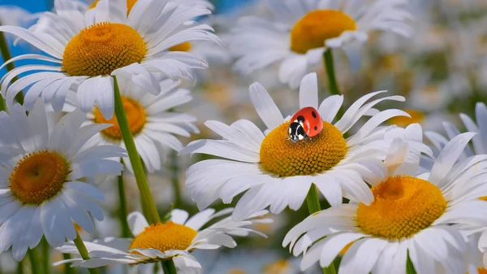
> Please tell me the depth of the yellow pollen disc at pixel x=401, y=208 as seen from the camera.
The picture puts the yellow pollen disc at pixel x=401, y=208 at a depth of 20.6 centimeters.
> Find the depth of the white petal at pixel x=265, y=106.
Relative to the camera, the white petal at pixel x=265, y=106 sits at a depth of 25.3 centimeters.
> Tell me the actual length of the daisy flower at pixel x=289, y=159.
From one end to the other, the daisy flower at pixel x=289, y=159 is roughly 4.5 centimeters.
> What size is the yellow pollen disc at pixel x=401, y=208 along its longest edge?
The longest visible dimension of the yellow pollen disc at pixel x=401, y=208 is 1.6 centimeters.
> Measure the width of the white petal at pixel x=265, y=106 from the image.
Measured across, the white petal at pixel x=265, y=106 comes to 0.4 centimeters.
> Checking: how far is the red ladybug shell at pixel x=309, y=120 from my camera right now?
The camera is separated from the red ladybug shell at pixel x=309, y=120 by 22.4 centimeters.
